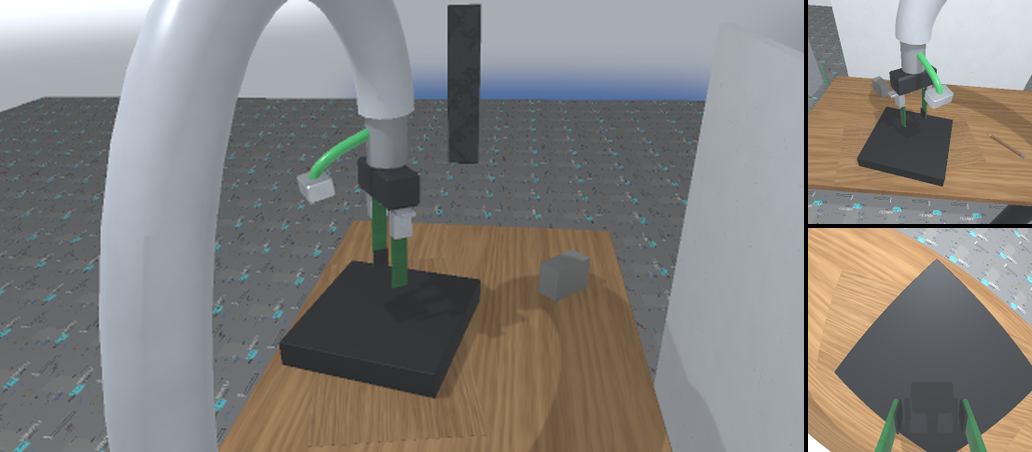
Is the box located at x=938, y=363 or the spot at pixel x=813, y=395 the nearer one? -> The box located at x=938, y=363.
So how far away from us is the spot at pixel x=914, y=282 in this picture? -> 19.9 cm.
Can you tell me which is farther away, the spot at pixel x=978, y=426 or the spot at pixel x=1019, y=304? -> The spot at pixel x=1019, y=304.
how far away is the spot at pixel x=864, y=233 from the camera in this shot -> 23.2 cm.
